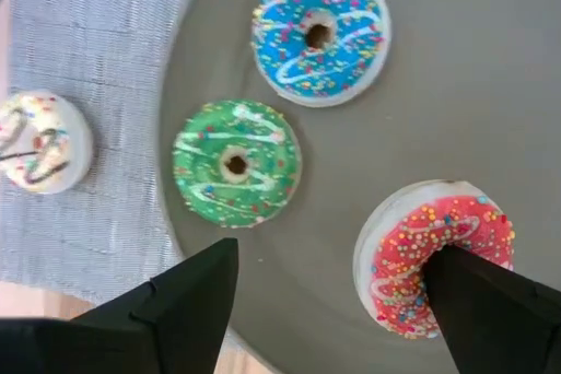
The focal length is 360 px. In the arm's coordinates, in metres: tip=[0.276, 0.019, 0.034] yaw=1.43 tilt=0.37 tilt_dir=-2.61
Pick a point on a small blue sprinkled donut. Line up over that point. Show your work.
Small blue sprinkled donut: at (319, 45)
Where the gripper would land: (345, 235)
Error right in the picture ≈ -0.008 m
Error up in the picture ≈ 0.071 m
Picture right, in the arm's axes = (cos(yaw), sin(yaw)) = (cos(1.43), sin(1.43)) = (0.140, 0.990)
Picture up, in the arm's axes = (-sin(yaw), cos(yaw)) = (-0.990, 0.140)
Move = error right × picture right + error up × picture up = -0.008 × (0.140, 0.990) + 0.071 × (-0.990, 0.140) = (-0.071, 0.002) m
New position = tip + move = (0.276, 0.019) + (-0.071, 0.002) = (0.205, 0.021) m
Distance to move = √((-0.071)² + 0.002²) = 0.071 m
Lined up already (within 0.02 m)? 0.071 ≥ 0.02, so no
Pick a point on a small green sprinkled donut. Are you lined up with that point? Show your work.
Small green sprinkled donut: at (234, 163)
Where the gripper would land: (345, 235)
Error right in the picture ≈ -0.040 m
Error up in the picture ≈ 0.029 m
Picture right, in the arm's axes = (cos(yaw), sin(yaw)) = (cos(1.43), sin(1.43)) = (0.140, 0.990)
Picture up, in the arm's axes = (-sin(yaw), cos(yaw)) = (-0.990, 0.140)
Move = error right × picture right + error up × picture up = -0.040 × (0.140, 0.990) + 0.029 × (-0.990, 0.140) = (-0.034, -0.036) m
New position = tip + move = (0.276, 0.019) + (-0.034, -0.036) = (0.242, -0.017) m
Distance to move = √((-0.034)² + (-0.036)²) = 0.050 m
Lined up (within 0.02 m)? 0.050 ≥ 0.02, so no
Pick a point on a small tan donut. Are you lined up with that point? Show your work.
Small tan donut: at (39, 141)
Where the gripper would land: (345, 235)
Error right in the picture ≈ -0.136 m
Error up in the picture ≈ 0.039 m
Picture right, in the arm's axes = (cos(yaw), sin(yaw)) = (cos(1.43), sin(1.43)) = (0.140, 0.990)
Picture up, in the arm's axes = (-sin(yaw), cos(yaw)) = (-0.990, 0.140)
Move = error right × picture right + error up × picture up = -0.136 × (0.140, 0.990) + 0.039 × (-0.990, 0.140) = (-0.058, -0.129) m
New position = tip + move = (0.276, 0.019) + (-0.058, -0.129) = (0.218, -0.110) m
Distance to move = √((-0.058)² + (-0.129)²) = 0.141 m
Lined up (within 0.02 m)? 0.141 ≥ 0.02, so no
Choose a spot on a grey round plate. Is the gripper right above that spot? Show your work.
Grey round plate: at (560, 124)
Where the gripper would land: (345, 235)
Error right in the picture ≈ 0.075 m
Error up in the picture ≈ 0.042 m
Picture right, in the arm's axes = (cos(yaw), sin(yaw)) = (cos(1.43), sin(1.43)) = (0.140, 0.990)
Picture up, in the arm's axes = (-sin(yaw), cos(yaw)) = (-0.990, 0.140)
Move = error right × picture right + error up × picture up = 0.075 × (0.140, 0.990) + 0.042 × (-0.990, 0.140) = (-0.031, 0.080) m
New position = tip + move = (0.276, 0.019) + (-0.031, 0.080) = (0.245, 0.099) m
Distance to move = √((-0.031)² + 0.080²) = 0.086 m
Lined up (within 0.02 m)? 0.086 ≥ 0.02, so no
